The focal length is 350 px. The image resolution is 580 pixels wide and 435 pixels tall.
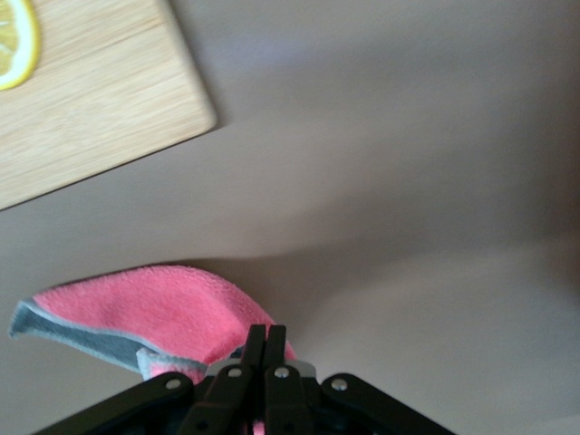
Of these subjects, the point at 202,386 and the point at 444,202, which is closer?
the point at 202,386

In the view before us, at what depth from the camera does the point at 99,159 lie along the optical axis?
7.63 inches

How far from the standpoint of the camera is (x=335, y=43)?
180 mm

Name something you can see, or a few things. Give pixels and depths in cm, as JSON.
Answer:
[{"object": "cloth", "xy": [154, 312], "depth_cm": 22.4}]

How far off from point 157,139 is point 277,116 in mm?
67

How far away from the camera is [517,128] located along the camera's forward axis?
0.650ft

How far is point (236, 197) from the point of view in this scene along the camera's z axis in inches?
8.45

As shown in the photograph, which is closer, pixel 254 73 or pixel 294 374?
pixel 294 374

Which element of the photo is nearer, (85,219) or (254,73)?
(254,73)

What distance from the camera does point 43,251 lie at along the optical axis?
22.9 cm

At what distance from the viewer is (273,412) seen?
0.09 m

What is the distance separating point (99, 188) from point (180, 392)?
0.15 meters

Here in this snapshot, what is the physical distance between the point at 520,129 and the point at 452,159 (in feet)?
0.13

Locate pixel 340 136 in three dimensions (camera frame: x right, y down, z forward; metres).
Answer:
(0.027, -0.047, 0.200)

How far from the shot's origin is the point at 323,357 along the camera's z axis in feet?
0.88

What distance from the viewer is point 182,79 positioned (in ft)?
0.58

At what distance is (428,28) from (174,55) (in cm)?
12.9

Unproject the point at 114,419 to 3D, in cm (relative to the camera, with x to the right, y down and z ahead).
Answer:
(-4.8, 5.4, 9.3)
